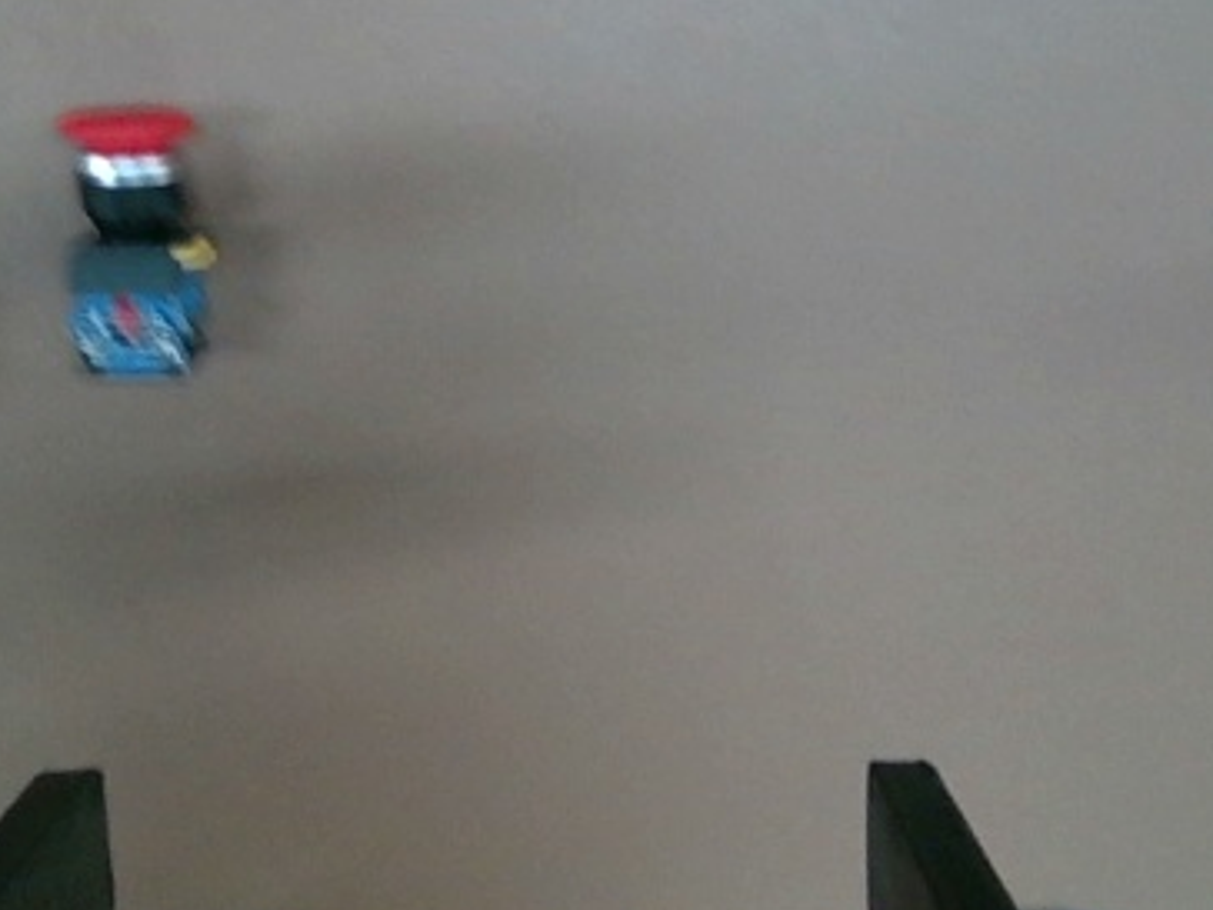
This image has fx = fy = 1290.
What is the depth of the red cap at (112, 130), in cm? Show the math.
Physical size ≈ 3.9 cm
Endpoints: (58, 130), (194, 130)
Apparent size = 194 − 58 = 136 px
Distance = focal length × physical size / apparent size = 1290 × 3.9 / 136 = 37.0 cm
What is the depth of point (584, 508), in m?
0.427
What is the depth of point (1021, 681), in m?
0.442
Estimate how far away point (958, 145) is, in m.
0.403
